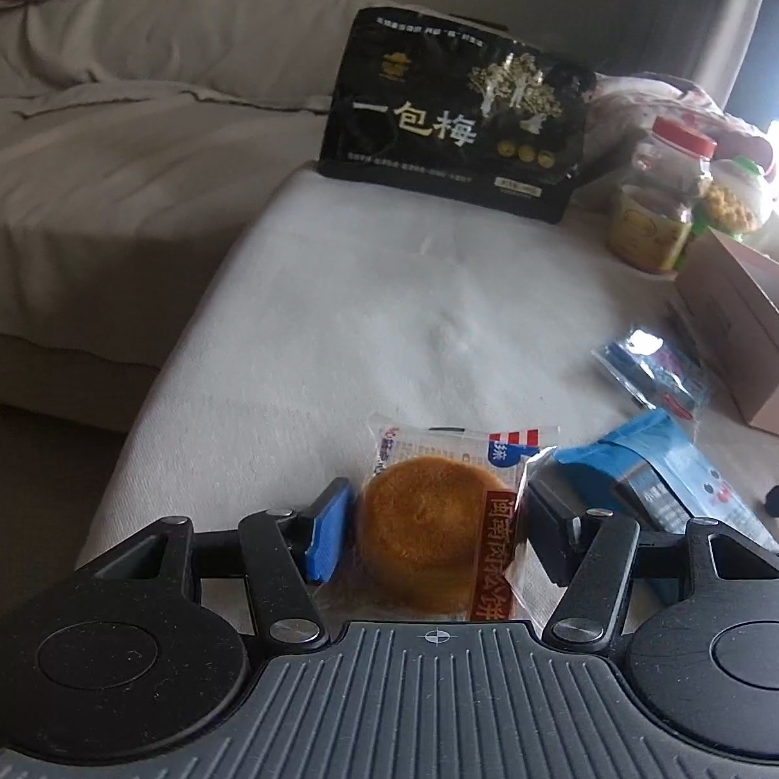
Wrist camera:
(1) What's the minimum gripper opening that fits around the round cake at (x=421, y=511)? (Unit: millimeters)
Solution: 34 mm
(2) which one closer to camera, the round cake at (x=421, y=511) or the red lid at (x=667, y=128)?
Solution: the round cake
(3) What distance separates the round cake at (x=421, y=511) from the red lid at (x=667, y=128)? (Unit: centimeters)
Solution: 41 cm
